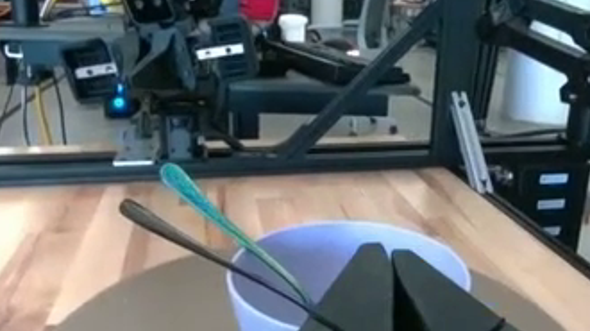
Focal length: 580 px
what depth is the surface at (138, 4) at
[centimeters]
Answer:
Estimated at 56.4 centimeters.
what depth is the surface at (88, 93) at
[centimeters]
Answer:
Estimated at 60.6 centimeters.
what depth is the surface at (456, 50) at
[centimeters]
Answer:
Estimated at 79.9 centimeters.
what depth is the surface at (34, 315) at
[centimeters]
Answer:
Estimated at 46.8 centimeters.
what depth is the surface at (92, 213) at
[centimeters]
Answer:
Estimated at 65.0 centimeters.
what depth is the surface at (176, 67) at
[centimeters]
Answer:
Estimated at 56.2 centimeters.
